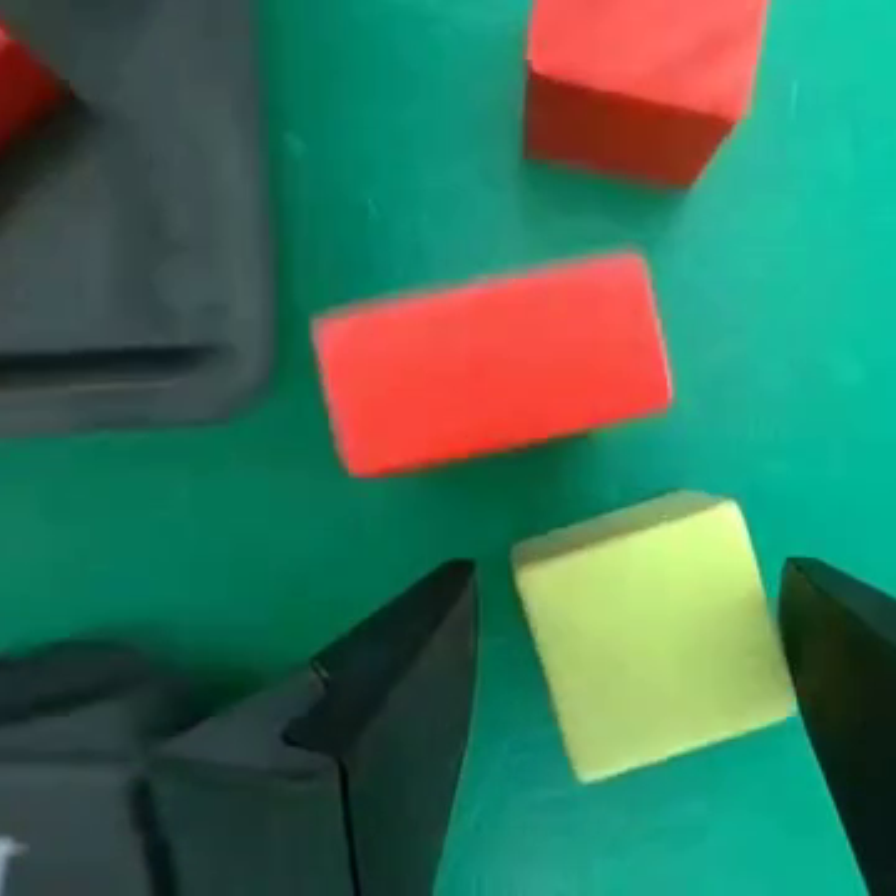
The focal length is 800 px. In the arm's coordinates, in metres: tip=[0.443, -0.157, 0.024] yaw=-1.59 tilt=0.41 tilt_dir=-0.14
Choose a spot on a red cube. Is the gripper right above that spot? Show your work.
Red cube: at (640, 90)
Where the gripper would land: (633, 591)
Error right in the image ≈ -0.001 m
Error up in the image ≈ 0.063 m
Image right, in the arm's axes = (cos(yaw), sin(yaw)) = (cos(-1.59), sin(-1.59)) = (-0.019, -1.000)
Image up, in the arm's axes = (-sin(yaw), cos(yaw)) = (1.000, -0.019)
Move = error right × image right + error up × image up = -0.001 × (-0.019, -1.000) + 0.063 × (1.000, -0.019) = (0.063, 0.000) m
Goal = tip + move = (0.443, -0.157) + (0.063, 0.000) = (0.506, -0.157) m
Length of the move = √(0.063² + 0.000²) = 0.063 m
Lined up (within 0.02 m)? 0.063 ≥ 0.02, so no
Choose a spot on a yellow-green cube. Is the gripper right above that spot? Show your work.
Yellow-green cube: at (650, 633)
Where the gripper would land: (633, 591)
Error right in the image ≈ 0.000 m
Error up in the image ≈ -0.004 m
Image right, in the arm's axes = (cos(yaw), sin(yaw)) = (cos(-1.59), sin(-1.59)) = (-0.019, -1.000)
Image up, in the arm's axes = (-sin(yaw), cos(yaw)) = (1.000, -0.019)
Move = error right × image right + error up × image up = 0.000 × (-0.019, -1.000) + (-0.004) × (1.000, -0.019) = (-0.004, 0.000) m
Goal = tip + move = (0.443, -0.157) + (-0.004, 0.000) = (0.439, -0.157) m
Length of the move = √((-0.004)² + 0.000²) = 0.004 m
Lined up (within 0.02 m)? 0.004 < 0.02, so yes
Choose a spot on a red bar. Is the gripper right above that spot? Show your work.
Red bar: at (494, 362)
Where the gripper would land: (633, 591)
Error right in the image ≈ -0.018 m
Error up in the image ≈ 0.024 m
Image right, in the arm's axes = (cos(yaw), sin(yaw)) = (cos(-1.59), sin(-1.59)) = (-0.019, -1.000)
Image up, in the arm's axes = (-sin(yaw), cos(yaw)) = (1.000, -0.019)
Move = error right × image right + error up × image up = -0.018 × (-0.019, -1.000) + 0.024 × (1.000, -0.019) = (0.024, 0.018) m
Goal = tip + move = (0.443, -0.157) + (0.024, 0.018) = (0.467, -0.139) m
Length of the move = √(0.024² + 0.018²) = 0.030 m
Lined up (within 0.02 m)? 0.030 ≥ 0.02, so no
